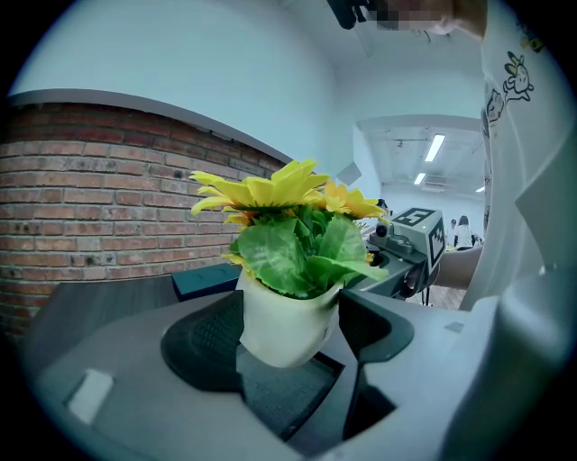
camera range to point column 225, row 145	58.1 centimetres
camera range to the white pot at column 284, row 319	6.8 centimetres
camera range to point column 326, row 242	8.1 centimetres
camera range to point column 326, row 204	9.0 centimetres
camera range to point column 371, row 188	305.5 centimetres
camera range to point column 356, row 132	109.3 centimetres
